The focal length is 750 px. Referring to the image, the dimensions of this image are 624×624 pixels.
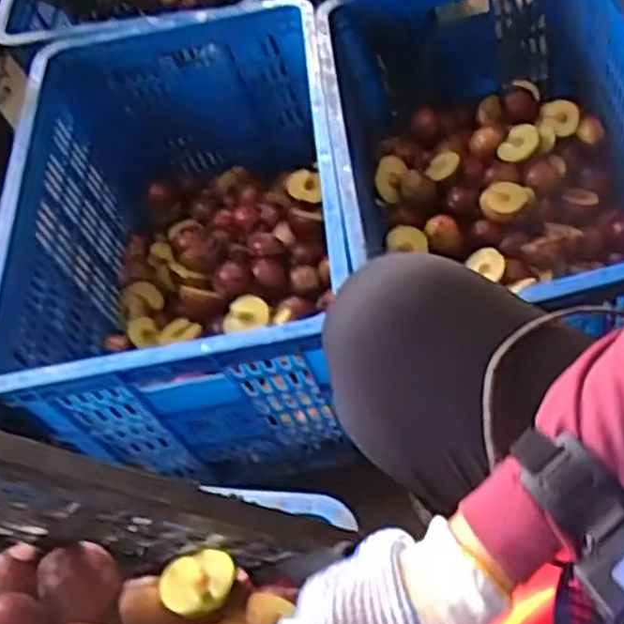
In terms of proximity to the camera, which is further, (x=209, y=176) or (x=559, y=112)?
(x=209, y=176)

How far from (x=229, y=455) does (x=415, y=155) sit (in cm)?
49.3

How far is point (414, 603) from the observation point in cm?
36.7

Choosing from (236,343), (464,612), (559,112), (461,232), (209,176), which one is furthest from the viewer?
(209,176)

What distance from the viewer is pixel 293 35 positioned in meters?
1.046

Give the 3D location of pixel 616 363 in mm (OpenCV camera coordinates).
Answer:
(159, 27, 366)

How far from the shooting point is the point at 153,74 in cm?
111.3

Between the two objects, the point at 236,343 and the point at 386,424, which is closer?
the point at 386,424

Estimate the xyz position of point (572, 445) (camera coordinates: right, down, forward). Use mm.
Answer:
(133, 68, 362)

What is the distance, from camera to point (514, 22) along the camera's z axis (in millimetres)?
1036

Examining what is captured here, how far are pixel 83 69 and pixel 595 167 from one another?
71.7 centimetres

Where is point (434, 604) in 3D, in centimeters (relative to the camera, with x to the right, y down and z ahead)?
(6.2, 14.5, 36.3)

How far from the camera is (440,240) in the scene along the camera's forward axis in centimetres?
96.0

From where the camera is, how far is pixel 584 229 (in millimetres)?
949

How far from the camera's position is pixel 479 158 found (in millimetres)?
1001

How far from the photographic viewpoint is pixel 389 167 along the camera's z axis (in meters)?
1.012

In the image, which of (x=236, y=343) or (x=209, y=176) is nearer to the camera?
(x=236, y=343)

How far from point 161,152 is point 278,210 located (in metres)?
0.190

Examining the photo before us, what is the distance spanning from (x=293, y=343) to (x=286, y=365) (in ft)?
0.215

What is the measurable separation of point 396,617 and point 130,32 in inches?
36.12

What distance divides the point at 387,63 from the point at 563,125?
10.71 inches

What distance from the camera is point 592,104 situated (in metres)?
1.005

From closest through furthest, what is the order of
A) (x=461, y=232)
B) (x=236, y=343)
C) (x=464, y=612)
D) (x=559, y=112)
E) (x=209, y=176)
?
(x=464, y=612)
(x=236, y=343)
(x=461, y=232)
(x=559, y=112)
(x=209, y=176)
